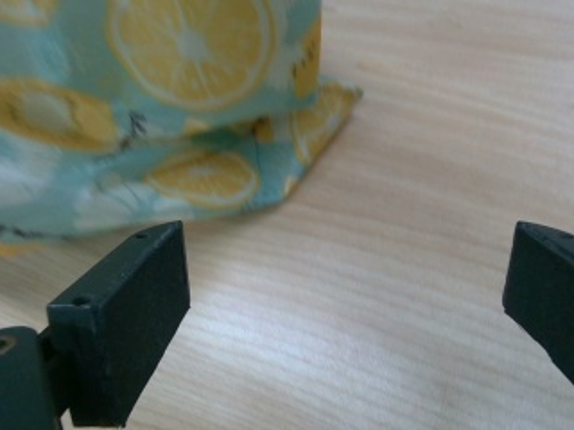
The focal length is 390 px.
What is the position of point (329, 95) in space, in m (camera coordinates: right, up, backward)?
(0.022, 0.061, -0.199)

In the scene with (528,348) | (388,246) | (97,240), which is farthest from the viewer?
(97,240)

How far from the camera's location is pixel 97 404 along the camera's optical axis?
2.68 inches

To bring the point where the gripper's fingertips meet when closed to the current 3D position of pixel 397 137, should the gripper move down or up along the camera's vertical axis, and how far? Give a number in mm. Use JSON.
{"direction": "up", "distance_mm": 46}

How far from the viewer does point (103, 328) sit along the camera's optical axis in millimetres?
66

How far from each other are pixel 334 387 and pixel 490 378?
5.3 centimetres

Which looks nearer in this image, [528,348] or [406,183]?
[528,348]

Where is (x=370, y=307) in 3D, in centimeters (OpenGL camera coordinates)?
(3.2, -3.5, -14.7)

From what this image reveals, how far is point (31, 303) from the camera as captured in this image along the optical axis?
17.1cm

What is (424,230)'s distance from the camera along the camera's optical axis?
0.162 metres

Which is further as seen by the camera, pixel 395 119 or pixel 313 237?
pixel 395 119

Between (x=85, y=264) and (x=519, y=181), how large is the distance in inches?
7.77

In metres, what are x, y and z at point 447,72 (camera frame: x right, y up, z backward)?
(0.091, 0.081, -0.214)

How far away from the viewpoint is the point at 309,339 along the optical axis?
144 mm

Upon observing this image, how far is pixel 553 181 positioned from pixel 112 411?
185 mm

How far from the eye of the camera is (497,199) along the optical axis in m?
0.165

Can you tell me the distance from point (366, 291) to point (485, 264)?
4.9cm

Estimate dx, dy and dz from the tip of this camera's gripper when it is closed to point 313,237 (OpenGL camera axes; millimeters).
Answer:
(-5, -3, -56)

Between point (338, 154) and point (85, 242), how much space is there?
0.125m

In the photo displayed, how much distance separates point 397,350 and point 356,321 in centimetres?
1.8

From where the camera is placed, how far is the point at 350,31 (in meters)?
0.246

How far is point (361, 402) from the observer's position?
0.130 meters

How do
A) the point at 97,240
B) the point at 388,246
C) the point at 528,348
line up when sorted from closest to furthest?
1. the point at 528,348
2. the point at 388,246
3. the point at 97,240

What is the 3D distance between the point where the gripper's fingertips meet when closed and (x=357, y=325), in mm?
49

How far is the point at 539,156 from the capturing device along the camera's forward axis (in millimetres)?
174

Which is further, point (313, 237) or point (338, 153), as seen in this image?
point (338, 153)

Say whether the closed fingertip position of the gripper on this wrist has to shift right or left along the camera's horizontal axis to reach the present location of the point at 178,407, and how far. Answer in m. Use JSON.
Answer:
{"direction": "left", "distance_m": 0.054}
